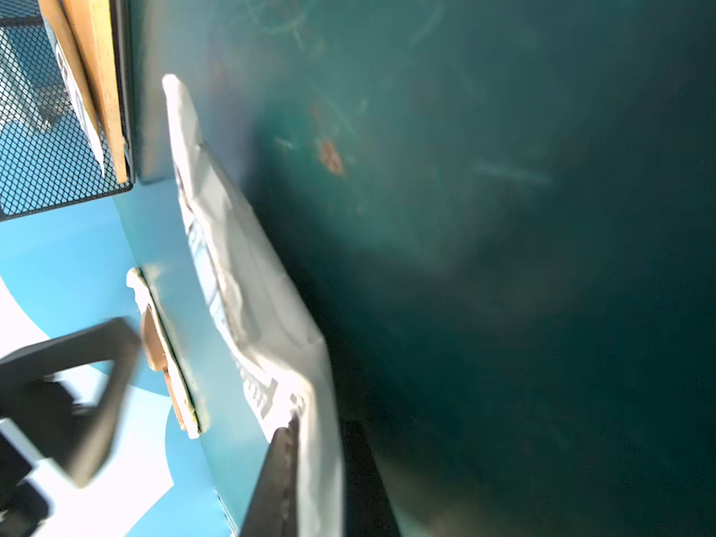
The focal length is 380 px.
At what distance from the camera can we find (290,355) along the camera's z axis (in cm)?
8.2

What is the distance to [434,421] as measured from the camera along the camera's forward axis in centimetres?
7.4

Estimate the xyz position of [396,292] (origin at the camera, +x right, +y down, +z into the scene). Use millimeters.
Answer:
(6, 4, 70)

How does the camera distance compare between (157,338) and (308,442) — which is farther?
(157,338)

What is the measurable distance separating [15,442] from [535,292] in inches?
8.16

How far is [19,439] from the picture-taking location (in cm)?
14.9

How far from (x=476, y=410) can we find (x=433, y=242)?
26 millimetres

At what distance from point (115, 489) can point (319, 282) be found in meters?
0.735

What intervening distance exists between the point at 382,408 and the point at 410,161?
53mm

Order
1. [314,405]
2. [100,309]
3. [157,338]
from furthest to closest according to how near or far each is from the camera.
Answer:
[100,309]
[157,338]
[314,405]

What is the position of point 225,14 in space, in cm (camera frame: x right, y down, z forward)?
(-3.2, -5.8, 8.5)

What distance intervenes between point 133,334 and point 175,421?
615 millimetres

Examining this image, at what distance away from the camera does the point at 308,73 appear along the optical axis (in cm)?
6.8

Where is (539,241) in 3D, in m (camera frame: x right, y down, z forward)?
(0.021, -0.003, 0.048)

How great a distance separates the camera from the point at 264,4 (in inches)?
2.82

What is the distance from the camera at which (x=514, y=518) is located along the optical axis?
6.7 cm

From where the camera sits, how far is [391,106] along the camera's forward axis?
0.057 meters

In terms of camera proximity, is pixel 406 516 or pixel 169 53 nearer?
pixel 406 516

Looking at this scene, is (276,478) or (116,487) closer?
(276,478)

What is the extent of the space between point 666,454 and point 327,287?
60 millimetres

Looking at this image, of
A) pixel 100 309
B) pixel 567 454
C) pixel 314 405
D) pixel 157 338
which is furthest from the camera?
pixel 100 309

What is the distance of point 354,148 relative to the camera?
6.6cm

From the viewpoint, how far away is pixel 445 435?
0.074m
